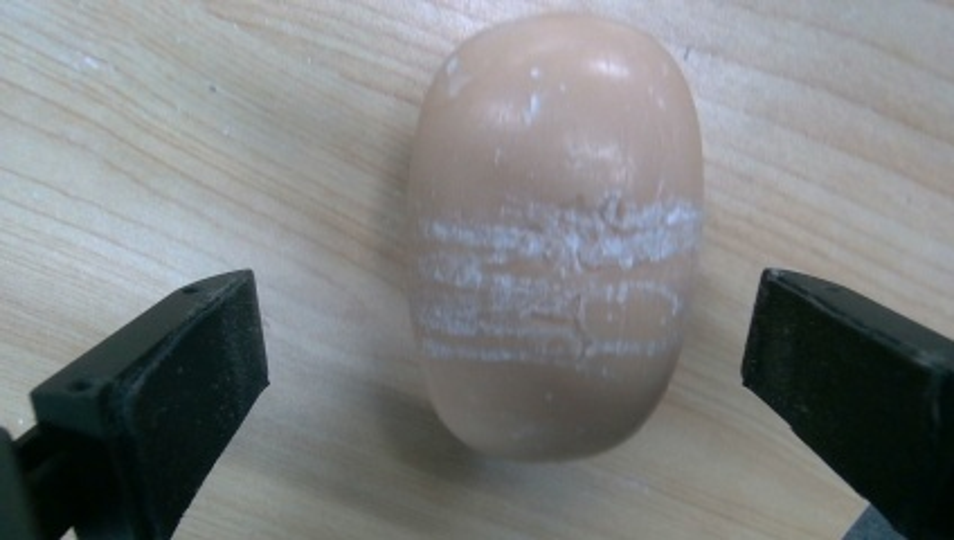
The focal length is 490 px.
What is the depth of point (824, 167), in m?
0.107
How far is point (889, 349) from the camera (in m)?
0.062
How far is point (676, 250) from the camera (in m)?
0.088
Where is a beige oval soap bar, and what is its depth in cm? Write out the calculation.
Pixel: (554, 194)
Edge pixels: (410, 237), (698, 237)
Apparent span = 698 - 410 = 288 px
Physical span ~ 5.3 cm
Distance = focal length * physical span / apparent span = 490 * 5.3 / 288 = 9.0 cm
